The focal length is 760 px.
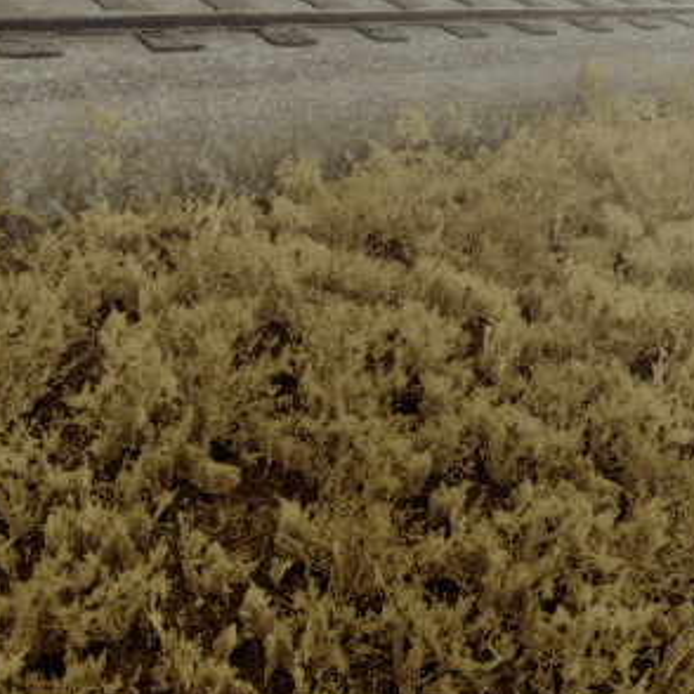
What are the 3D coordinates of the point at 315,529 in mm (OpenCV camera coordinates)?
(-142, 799, 3551)

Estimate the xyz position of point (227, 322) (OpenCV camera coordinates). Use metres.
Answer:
(-0.70, -0.17, 4.48)

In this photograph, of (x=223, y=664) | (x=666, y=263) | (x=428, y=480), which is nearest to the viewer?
(x=223, y=664)

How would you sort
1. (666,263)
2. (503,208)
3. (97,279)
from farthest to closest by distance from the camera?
(666,263) → (503,208) → (97,279)

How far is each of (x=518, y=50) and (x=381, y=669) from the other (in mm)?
8255

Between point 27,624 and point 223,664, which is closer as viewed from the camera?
point 223,664

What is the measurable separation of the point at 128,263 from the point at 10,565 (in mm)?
2118

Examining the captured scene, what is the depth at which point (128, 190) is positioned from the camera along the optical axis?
5749 millimetres

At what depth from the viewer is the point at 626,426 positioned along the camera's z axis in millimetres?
4602

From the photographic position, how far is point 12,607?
10.6ft

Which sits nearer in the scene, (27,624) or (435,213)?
(27,624)

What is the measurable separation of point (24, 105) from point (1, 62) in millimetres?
578

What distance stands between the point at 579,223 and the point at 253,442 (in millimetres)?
4282

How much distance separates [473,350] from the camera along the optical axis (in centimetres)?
543

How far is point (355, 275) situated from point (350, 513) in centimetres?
213

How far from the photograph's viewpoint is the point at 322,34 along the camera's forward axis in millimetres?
8385

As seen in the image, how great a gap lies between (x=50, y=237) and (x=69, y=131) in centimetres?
141

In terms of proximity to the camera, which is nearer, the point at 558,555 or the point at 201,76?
the point at 558,555

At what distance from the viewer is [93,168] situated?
18.5 ft

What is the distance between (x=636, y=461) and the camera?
4.60 meters

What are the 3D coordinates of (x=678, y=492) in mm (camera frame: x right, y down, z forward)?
(1667, 700, 3911)

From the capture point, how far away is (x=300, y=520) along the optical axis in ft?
12.5

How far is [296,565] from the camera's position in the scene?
3.86m
